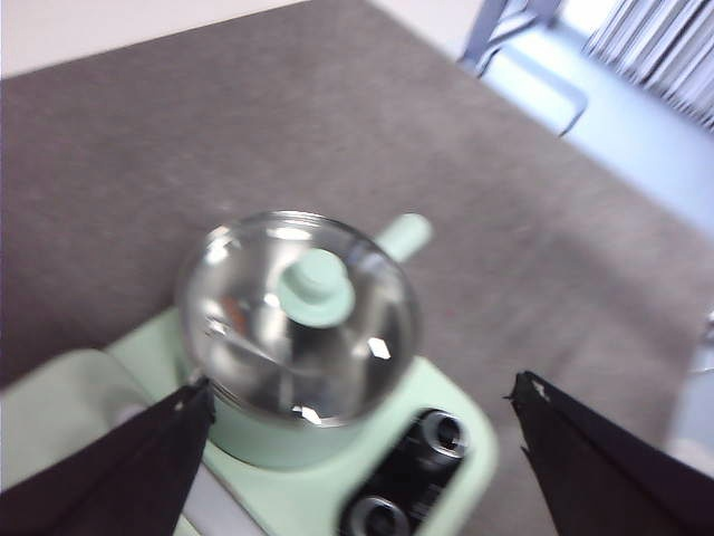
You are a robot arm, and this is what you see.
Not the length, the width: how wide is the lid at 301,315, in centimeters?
roughly 15.8 cm
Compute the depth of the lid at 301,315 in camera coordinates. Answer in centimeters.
roughly 30.4 cm
